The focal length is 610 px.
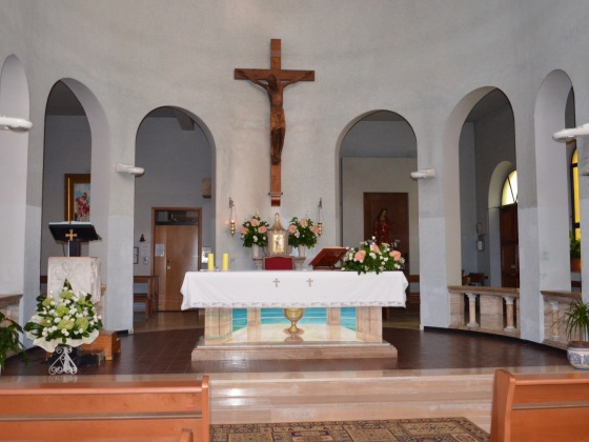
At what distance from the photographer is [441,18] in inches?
421

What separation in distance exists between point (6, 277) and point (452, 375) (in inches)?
227

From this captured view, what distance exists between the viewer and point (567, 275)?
8.80 metres

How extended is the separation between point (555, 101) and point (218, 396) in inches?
244

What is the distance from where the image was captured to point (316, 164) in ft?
37.1

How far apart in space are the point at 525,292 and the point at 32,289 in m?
7.06

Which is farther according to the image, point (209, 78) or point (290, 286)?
point (209, 78)

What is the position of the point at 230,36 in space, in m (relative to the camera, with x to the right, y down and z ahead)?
(-1.17, -3.39, 11.19)

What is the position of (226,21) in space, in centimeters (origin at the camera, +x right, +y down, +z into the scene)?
(-124, -365, 1117)

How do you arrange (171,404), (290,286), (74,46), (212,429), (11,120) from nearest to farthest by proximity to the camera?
(171,404)
(212,429)
(11,120)
(290,286)
(74,46)

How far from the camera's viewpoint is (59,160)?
14.7 meters

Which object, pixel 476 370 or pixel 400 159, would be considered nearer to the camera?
pixel 476 370

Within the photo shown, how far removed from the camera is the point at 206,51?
36.1 feet

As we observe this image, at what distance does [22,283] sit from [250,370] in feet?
11.4

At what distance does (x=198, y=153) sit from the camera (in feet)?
48.8

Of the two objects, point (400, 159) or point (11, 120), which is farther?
point (400, 159)

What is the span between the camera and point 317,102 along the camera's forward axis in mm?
11328

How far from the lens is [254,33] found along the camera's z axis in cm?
1133

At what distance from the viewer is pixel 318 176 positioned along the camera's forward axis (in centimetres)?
1131

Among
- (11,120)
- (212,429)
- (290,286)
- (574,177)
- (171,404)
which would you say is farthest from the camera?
(574,177)

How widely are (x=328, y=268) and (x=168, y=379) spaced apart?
3.08m

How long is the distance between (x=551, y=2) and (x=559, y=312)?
4219 mm

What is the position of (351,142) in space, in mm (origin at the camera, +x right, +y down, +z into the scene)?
(1479, -2026, 15855)
